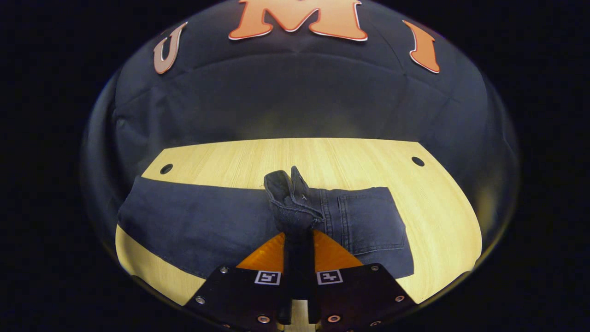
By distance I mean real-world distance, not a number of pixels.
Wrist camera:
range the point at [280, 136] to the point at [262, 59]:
264 millimetres
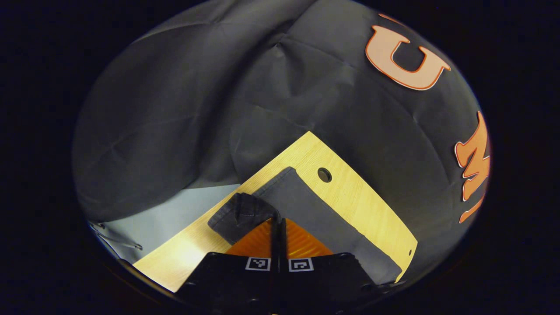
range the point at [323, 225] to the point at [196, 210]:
892 millimetres
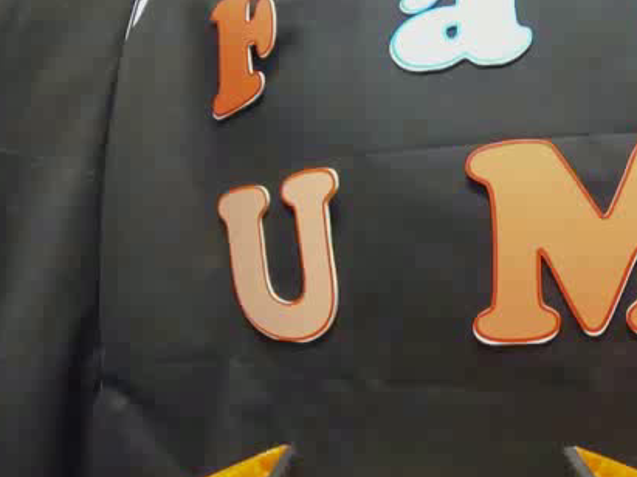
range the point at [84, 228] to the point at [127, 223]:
102 millimetres
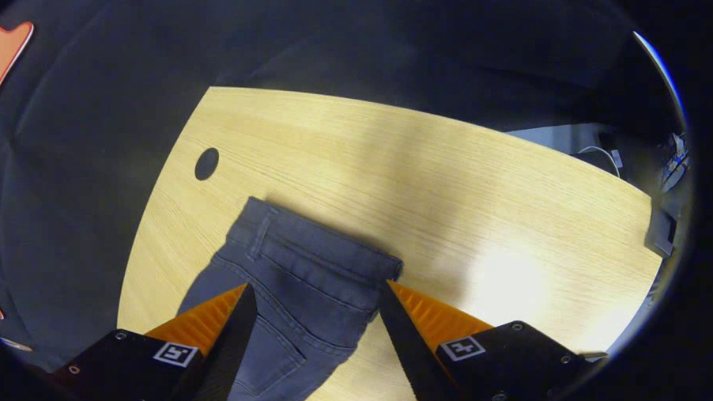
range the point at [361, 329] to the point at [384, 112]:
214 millimetres
